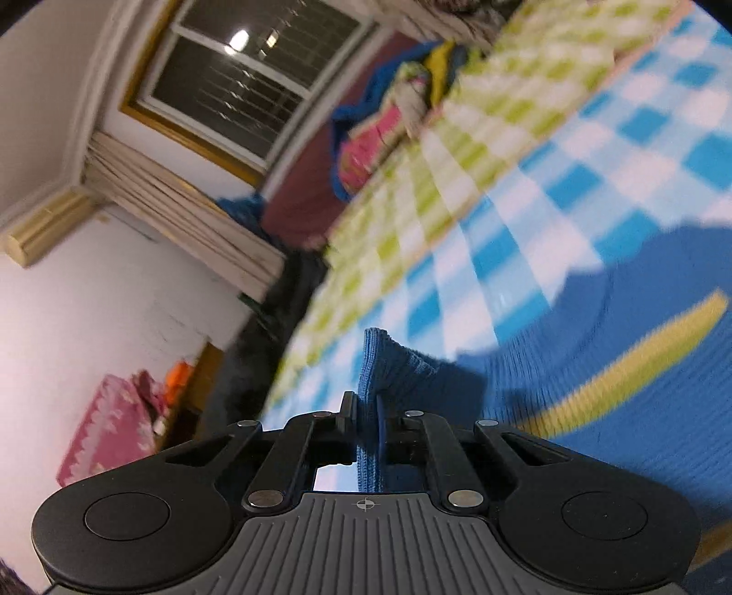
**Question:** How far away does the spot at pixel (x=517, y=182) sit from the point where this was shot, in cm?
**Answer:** 35.1

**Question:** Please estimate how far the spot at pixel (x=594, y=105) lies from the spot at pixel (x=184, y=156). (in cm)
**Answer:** 253.6

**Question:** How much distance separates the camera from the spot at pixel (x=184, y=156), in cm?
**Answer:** 203.4

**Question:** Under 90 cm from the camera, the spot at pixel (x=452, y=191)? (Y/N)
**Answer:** Y

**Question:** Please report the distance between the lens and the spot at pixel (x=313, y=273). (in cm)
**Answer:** 92.8

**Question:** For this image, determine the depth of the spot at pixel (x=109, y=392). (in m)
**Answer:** 1.348

